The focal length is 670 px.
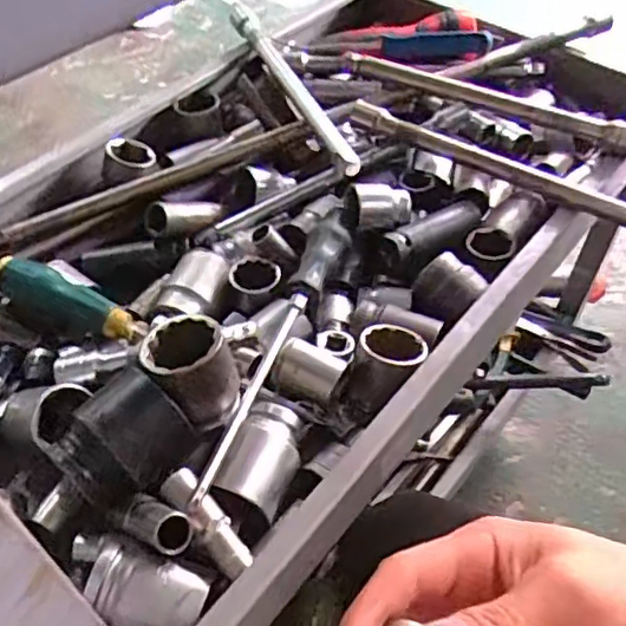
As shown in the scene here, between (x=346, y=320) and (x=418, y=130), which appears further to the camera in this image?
(x=418, y=130)

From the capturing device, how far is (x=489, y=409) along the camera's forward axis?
77.7 centimetres

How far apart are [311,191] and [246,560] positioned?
11.85 inches

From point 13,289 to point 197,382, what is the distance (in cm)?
17.3

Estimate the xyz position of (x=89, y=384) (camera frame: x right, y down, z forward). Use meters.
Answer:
(-0.136, 0.043, 0.409)

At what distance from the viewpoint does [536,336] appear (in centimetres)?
83.7

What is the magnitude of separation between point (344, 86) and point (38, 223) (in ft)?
1.007

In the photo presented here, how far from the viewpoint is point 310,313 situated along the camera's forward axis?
1.472 ft

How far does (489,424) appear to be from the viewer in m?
0.760

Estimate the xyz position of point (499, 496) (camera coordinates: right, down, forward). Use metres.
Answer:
(0.236, 0.233, 0.857)

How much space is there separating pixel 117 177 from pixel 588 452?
0.723 metres

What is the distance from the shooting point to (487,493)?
0.859m

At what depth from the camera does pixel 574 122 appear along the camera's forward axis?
1.792ft

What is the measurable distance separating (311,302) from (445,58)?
328mm

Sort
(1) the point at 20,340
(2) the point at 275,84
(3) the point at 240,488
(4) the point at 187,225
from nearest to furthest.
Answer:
(3) the point at 240,488
(1) the point at 20,340
(4) the point at 187,225
(2) the point at 275,84

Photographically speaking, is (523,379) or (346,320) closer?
(346,320)

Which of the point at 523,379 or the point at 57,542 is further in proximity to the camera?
the point at 523,379

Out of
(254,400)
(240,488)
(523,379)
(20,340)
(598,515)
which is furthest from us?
(598,515)

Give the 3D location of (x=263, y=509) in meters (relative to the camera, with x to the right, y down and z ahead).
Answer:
(-0.026, 0.103, 0.354)

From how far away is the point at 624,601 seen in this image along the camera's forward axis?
21.5 centimetres

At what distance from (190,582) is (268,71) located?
43.6 centimetres

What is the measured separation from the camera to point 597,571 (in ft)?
0.734

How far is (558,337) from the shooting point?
0.838 meters
